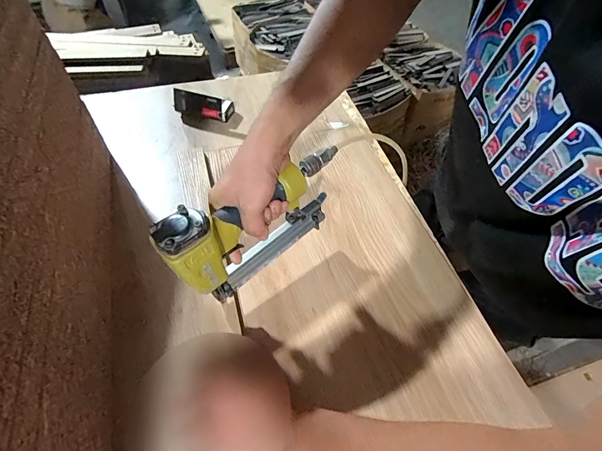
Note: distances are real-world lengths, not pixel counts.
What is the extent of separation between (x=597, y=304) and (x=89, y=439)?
1.603 feet

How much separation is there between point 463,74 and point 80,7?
105.29 inches

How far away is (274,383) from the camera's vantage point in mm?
442

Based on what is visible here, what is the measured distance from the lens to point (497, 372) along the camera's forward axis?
453 millimetres

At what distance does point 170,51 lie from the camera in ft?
4.973

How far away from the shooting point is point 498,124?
0.874ft

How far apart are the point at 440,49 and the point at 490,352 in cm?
180.5

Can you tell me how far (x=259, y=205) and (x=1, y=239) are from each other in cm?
23.9

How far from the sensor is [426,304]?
519 mm

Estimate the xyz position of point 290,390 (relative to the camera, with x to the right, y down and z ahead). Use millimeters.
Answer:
(-14, 213, 437)

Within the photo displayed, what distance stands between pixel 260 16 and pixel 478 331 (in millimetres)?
2173

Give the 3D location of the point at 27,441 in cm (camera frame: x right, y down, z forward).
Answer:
(-22.0, 17.5, 28.3)

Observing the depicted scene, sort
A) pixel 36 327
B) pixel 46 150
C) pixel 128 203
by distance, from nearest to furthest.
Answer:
pixel 36 327 → pixel 46 150 → pixel 128 203

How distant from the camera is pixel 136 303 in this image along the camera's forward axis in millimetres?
543

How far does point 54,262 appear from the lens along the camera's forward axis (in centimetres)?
40.3

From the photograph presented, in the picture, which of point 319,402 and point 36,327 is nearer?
point 36,327

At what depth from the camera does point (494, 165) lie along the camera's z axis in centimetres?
28.6

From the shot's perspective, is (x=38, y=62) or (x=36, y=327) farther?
(x=38, y=62)

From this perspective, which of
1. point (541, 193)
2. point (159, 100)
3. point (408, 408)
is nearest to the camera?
point (541, 193)

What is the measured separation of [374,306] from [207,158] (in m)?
0.457

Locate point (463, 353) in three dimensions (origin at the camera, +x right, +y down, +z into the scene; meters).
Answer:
(0.231, 0.182, 0.472)

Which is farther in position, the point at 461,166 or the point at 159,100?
the point at 159,100

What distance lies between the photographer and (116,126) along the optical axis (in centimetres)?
92.6
